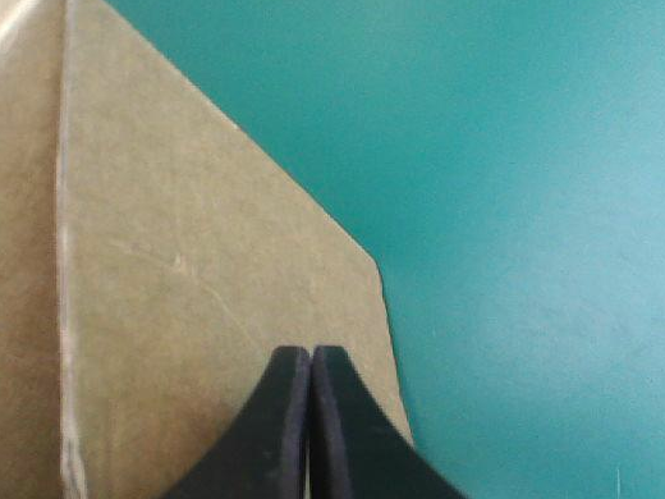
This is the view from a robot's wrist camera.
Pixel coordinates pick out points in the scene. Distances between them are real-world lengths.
Q1. What's the straight distance from the point at 499,58 over to the point at 299,118? Answer in a sentence.
A1. The straight-line distance between the point at 499,58 and the point at 299,118 is 9.2 cm.

Q2. Distance of the point at 471,45 relative to the point at 31,92? Answer in a sentence.
A2. The distance separating the point at 31,92 and the point at 471,45 is roughly 21.3 cm.

Q3. Length of the straight line joining the point at 436,381 and the point at 330,24? Answer in a sentence.
A3. The distance separating the point at 436,381 and the point at 330,24 is roughly 17.3 cm.

